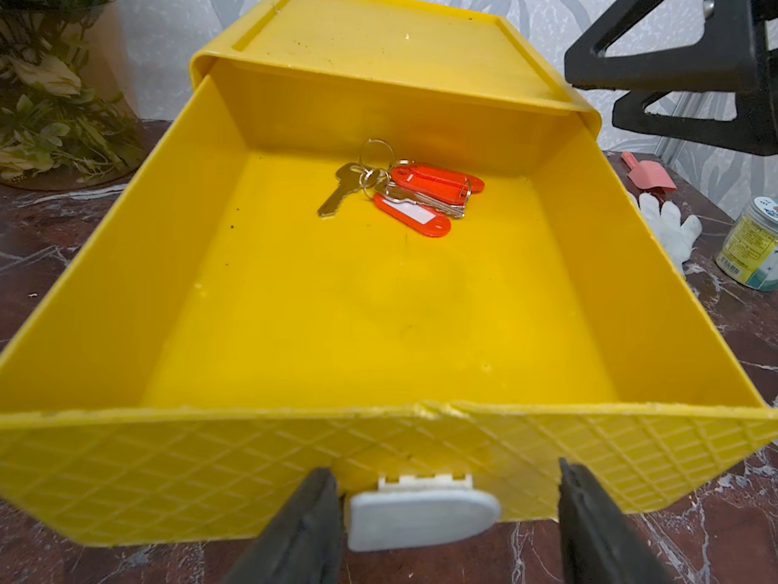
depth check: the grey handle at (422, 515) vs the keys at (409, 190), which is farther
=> The keys.
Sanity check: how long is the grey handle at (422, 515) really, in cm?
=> 3.7 cm.
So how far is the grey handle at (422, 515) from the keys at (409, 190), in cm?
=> 16.6 cm.
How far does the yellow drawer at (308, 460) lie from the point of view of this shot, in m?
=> 0.093 m.
